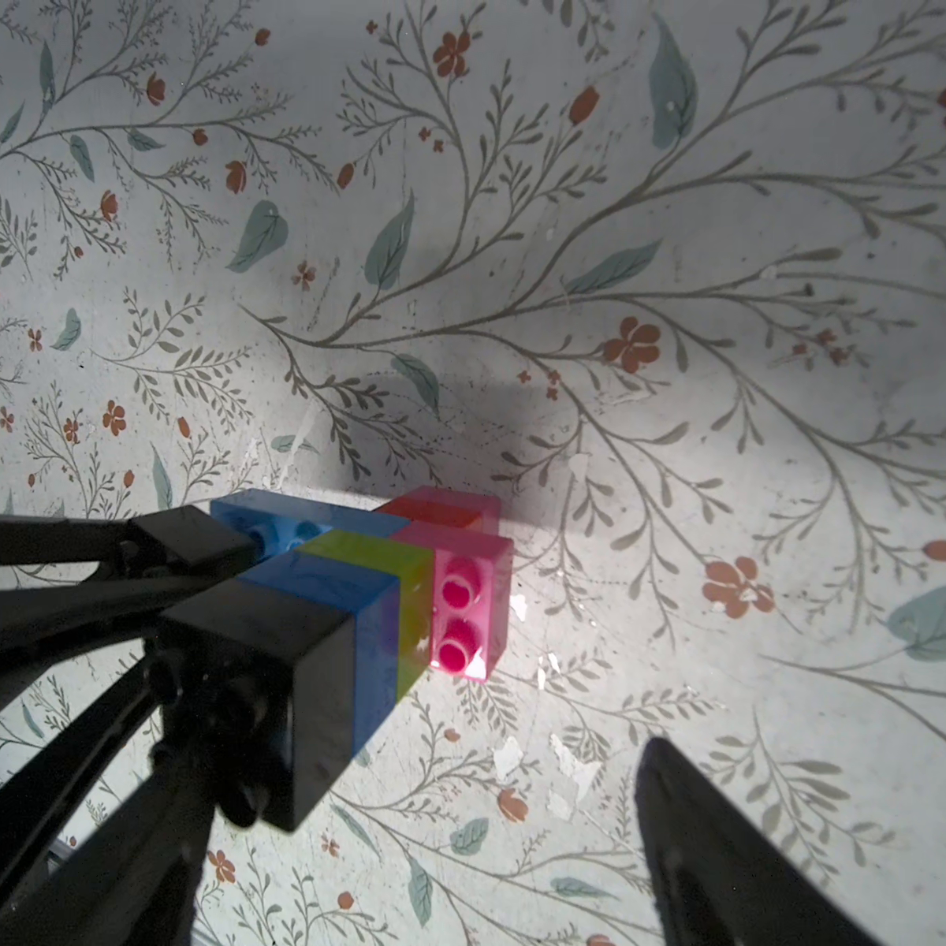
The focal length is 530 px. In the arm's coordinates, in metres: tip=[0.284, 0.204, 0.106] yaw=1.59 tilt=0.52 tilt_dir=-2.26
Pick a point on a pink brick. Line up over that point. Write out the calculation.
Pink brick: pixel (474, 556)
Spot straight below the gripper: (551, 581)
Error right in the image ~ -0.010 m
Error up in the image ~ 0.023 m
Image right, in the arm's axes = (cos(yaw), sin(yaw)) = (cos(1.59), sin(1.59)) = (-0.019, 1.000)
Image up, in the arm's axes = (-sin(yaw), cos(yaw)) = (-1.000, -0.019)
Move = error right * image right + error up * image up = -0.010 * (-0.019, 1.000) + 0.023 * (-1.000, -0.019) = (-0.023, -0.010) m
Target = tip + move = (0.284, 0.204) + (-0.023, -0.010) = (0.261, 0.194) m
Length of the move = sqrt((-0.023)**2 + (-0.010)**2) = 0.025 m
Already lined up (within 0.02 m)? 0.025 >= 0.02, so no
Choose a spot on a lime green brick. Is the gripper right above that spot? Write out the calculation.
Lime green brick: pixel (390, 556)
Spot straight below the gripper: (551, 581)
Error right in the image ~ -0.026 m
Error up in the image ~ 0.024 m
Image right, in the arm's axes = (cos(yaw), sin(yaw)) = (cos(1.59), sin(1.59)) = (-0.019, 1.000)
Image up, in the arm's axes = (-sin(yaw), cos(yaw)) = (-1.000, -0.019)
Move = error right * image right + error up * image up = -0.026 * (-0.019, 1.000) + 0.024 * (-1.000, -0.019) = (-0.024, -0.026) m
Target = tip + move = (0.284, 0.204) + (-0.024, -0.026) = (0.260, 0.178) m
Length of the move = sqrt((-0.024)**2 + (-0.026)**2) = 0.035 m
Lined up (within 0.02 m)? 0.035 >= 0.02, so no
